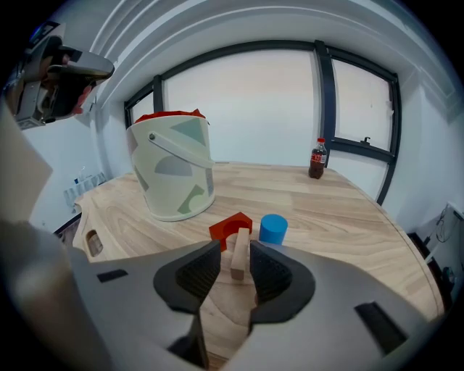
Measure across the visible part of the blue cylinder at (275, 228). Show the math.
Real size: about 2.8 cm
Endpoints: (259, 226), (286, 230)
Apparent size = sqrt((286 - 259)^2 + (230 - 226)^2) = 27 px
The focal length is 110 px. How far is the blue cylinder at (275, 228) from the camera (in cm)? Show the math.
Distance = focal length * real size / apparent size = 110 * 2.8 / 27 = 11.4 cm
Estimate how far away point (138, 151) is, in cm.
14.5
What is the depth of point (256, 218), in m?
0.210
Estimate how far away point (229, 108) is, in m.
0.866
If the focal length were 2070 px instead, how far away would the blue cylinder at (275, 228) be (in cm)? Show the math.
Distance = focal length * real size / apparent size = 2070 * 2.8 / 27 = 214.7 cm
